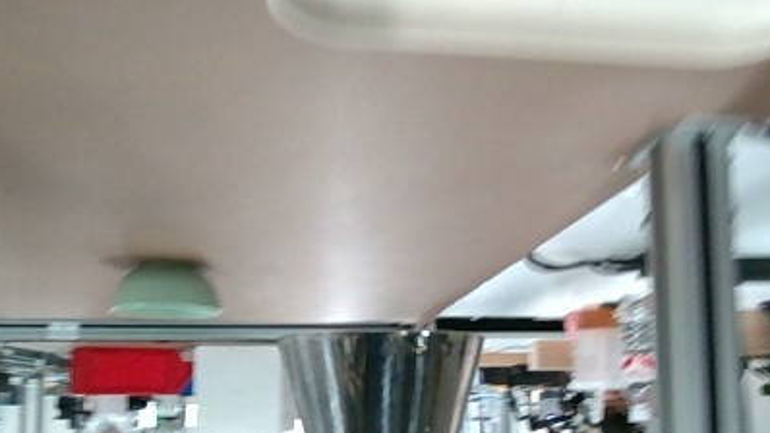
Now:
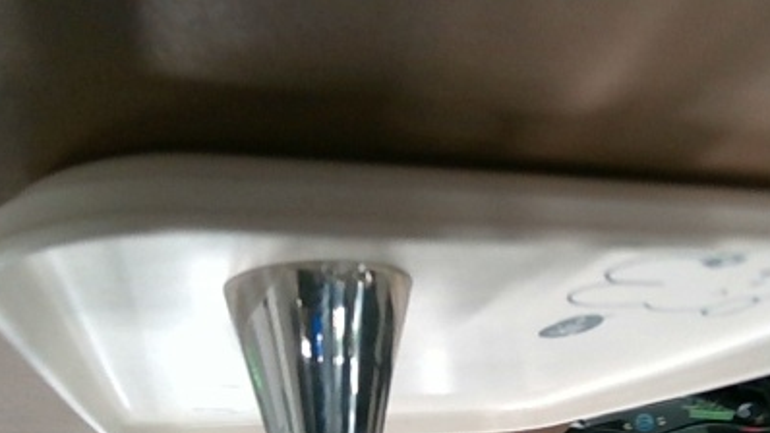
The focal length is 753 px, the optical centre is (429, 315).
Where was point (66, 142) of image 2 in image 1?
out of view
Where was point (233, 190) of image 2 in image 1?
out of view
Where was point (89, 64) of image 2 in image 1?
out of view
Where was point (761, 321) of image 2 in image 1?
out of view
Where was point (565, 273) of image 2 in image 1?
out of view
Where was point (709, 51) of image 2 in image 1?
out of view
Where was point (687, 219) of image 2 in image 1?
out of view
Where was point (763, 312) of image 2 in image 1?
out of view
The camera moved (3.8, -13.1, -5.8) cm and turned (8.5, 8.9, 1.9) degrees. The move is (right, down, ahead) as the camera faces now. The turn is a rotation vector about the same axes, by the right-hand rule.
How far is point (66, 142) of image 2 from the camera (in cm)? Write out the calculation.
Same point in image 1: out of view, so can't triangulate
Estimated depth ≈ 10.0 cm
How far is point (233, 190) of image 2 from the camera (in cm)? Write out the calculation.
Same point in image 1: out of view, so can't triangulate
Estimated depth ≈ 9.5 cm
